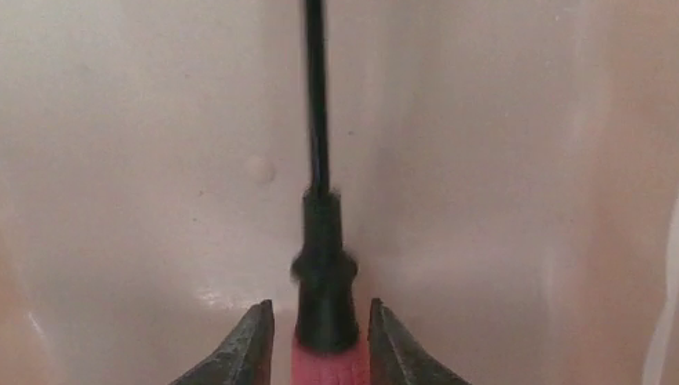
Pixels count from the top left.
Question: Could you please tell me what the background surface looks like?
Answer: It is a smooth, slightly shiny, pale pinkish-grey surface.

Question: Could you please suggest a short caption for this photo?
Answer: Tool between gripper fingers

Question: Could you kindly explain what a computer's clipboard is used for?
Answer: It temporarily holds copied or cut content so that it can be pasted elsewhere.

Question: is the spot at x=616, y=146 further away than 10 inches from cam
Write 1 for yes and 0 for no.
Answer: 0

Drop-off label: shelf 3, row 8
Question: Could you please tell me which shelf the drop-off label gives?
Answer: Shelf 3

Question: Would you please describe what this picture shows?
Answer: A tool that looks like a screwdriver, with a thin dark shaft and a red handle, points away from two dark gripper fingers over a pale, smooth surface.

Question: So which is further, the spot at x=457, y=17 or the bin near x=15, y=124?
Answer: bin near x=15, y=124

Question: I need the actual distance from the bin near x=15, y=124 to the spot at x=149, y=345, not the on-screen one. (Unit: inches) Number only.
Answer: 2.9

